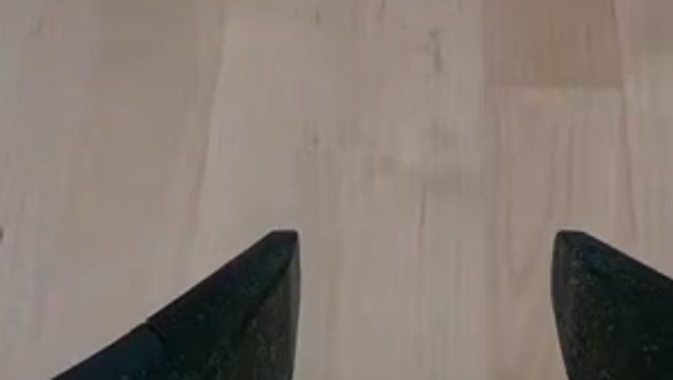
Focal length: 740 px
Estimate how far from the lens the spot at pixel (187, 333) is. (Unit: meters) 0.074 m
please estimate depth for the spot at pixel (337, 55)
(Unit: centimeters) 26.5 cm
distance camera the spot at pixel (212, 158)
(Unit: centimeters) 25.7 cm
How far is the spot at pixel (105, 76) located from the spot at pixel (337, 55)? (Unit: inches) 3.4 in
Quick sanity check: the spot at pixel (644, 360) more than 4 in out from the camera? nope
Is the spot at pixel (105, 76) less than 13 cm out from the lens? nope
